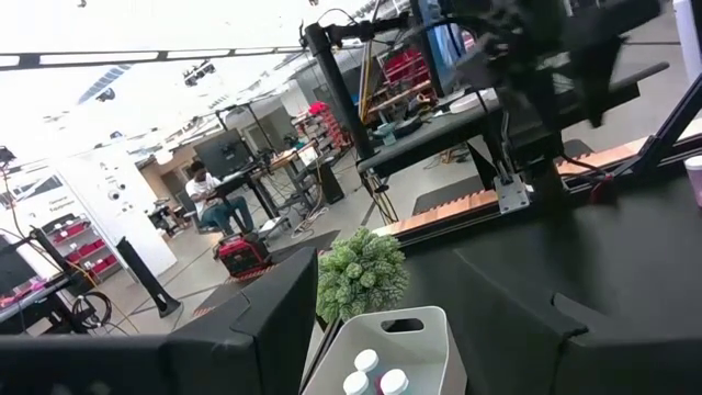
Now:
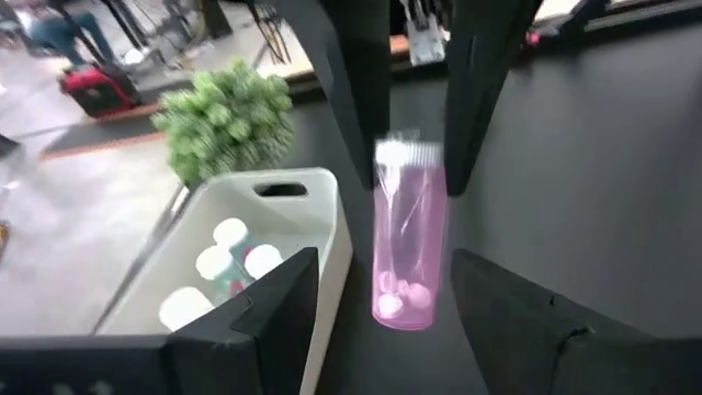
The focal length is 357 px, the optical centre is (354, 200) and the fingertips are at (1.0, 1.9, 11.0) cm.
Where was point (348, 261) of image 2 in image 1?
[463, 387]
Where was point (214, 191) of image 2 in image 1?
[350, 327]
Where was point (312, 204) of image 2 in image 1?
[428, 336]
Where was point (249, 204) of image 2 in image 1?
[378, 338]
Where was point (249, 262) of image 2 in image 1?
[383, 384]
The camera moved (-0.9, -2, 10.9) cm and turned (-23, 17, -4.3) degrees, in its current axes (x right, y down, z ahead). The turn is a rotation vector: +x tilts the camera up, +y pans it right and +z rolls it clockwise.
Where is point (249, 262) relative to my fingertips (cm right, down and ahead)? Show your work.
In image 1: (383, 384)
Lens distortion: small
Corrected for the turn = (383, 384) rotated by (23, -17, 4.3) degrees = (270, 226)
Disparity in y = 226 - 262 = -36 px
Pixels from centre = 226 - 200 = 26 px
Depth = (focal length × move down - pixels from centre × move ahead) / disparity = (357 × (-2) - 26 × 10.9) / (-36) = (-714 - 283.4) / (-36) = -997.4 / (-36) = 27.7 cm
Right of the camera = (x - centre x) × depth / focal length = (249 - 354) × 27.7 / 357 = -8.1 cm
Down from the camera = (y - centre y) × depth / focal length = (262 - 200) × 27.7 / 357 = 4.8 cm
From the fingertips = (right, down, depth) - fingertips = (-8.1, 4.8, 27.7) - (1.0, 1.9, 11.0) = (-9.1, 2.9, 16.7) cm
Between the fingers? no
